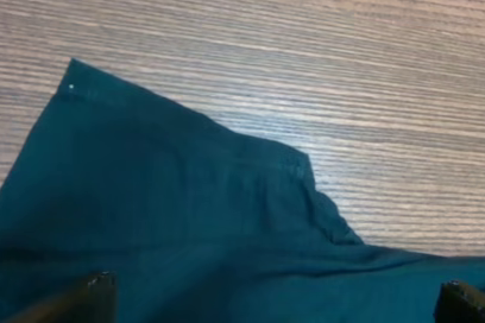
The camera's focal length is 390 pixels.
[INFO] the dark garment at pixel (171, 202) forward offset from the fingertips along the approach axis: 10 cm.
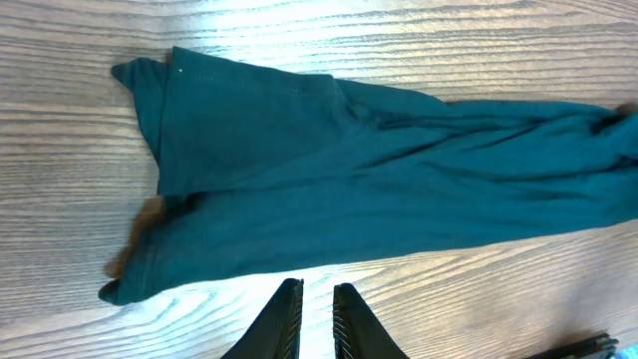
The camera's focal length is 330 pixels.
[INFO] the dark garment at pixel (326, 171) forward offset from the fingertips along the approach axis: 18 cm.
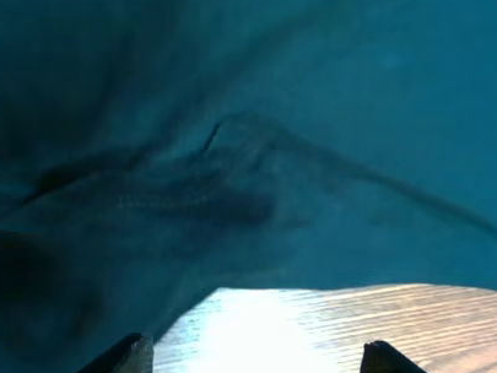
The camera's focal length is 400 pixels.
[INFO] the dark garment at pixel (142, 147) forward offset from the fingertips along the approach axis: 8 cm.
